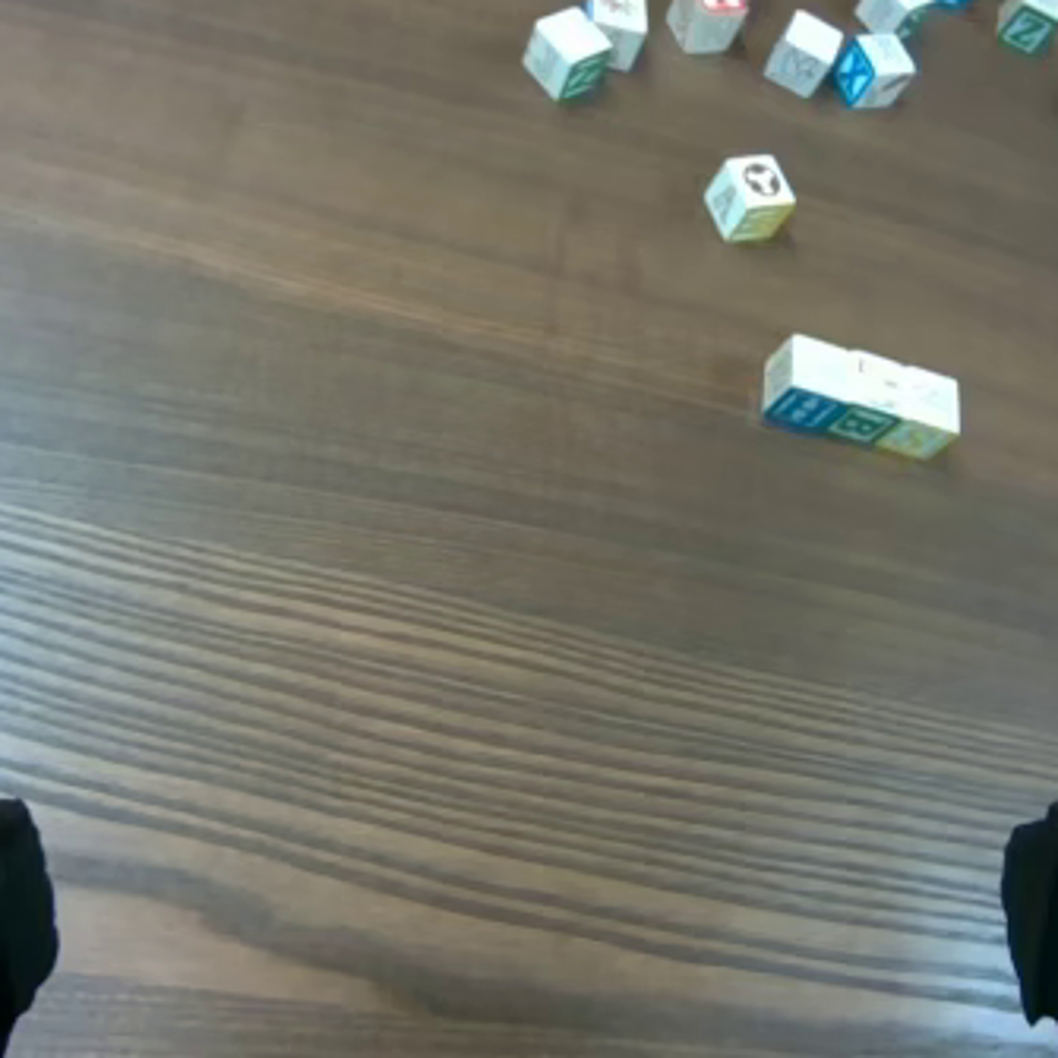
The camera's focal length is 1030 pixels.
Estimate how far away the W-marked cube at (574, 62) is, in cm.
53.8
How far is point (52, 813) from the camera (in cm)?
34.3
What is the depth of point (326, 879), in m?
0.358
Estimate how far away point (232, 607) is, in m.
0.386
